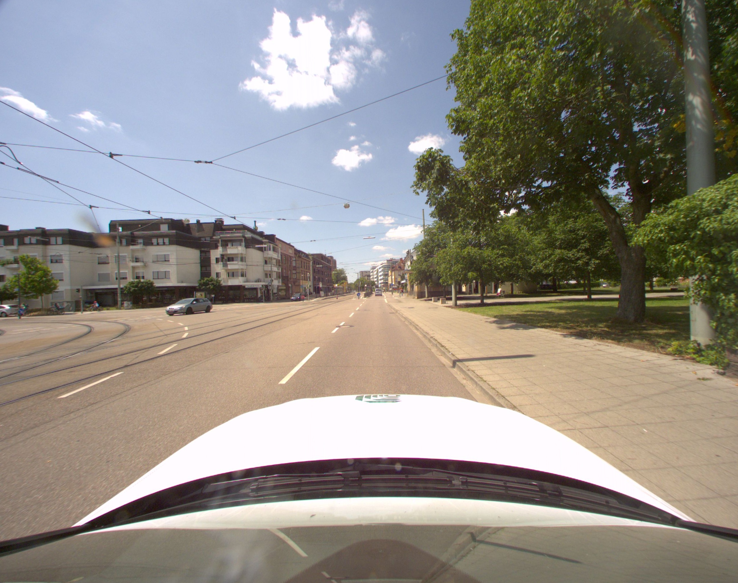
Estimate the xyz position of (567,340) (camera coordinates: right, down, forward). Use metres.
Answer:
(4.50, 1.15, 6.43)

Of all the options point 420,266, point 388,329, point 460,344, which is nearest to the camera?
point 460,344

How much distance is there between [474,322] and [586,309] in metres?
7.16

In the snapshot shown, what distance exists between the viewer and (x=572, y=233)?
20.6 metres

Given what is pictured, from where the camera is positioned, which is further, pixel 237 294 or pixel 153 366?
pixel 237 294

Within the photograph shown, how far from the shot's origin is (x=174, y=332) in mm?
12463

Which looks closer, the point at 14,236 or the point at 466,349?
the point at 466,349

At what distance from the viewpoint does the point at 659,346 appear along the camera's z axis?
4845mm

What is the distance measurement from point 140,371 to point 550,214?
1531 centimetres

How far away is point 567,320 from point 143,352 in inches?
549

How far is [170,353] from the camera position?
7.82 metres

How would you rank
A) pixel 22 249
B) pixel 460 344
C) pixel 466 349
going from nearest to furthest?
pixel 466 349
pixel 460 344
pixel 22 249

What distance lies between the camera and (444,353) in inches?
243

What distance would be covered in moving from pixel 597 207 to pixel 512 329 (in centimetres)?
498

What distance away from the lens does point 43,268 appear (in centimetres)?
3427

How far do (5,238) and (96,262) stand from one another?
11696 millimetres

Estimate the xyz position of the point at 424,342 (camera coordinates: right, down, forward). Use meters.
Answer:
(1.45, 1.52, 8.00)

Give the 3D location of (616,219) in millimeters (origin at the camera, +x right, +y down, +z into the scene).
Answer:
(7737, -2198, 8803)

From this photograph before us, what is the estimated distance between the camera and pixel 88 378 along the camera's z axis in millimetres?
5663

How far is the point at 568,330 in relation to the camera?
7508 mm

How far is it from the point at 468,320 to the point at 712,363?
25.5 feet

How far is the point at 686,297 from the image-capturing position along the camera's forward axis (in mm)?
3731

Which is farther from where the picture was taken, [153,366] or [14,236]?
[14,236]
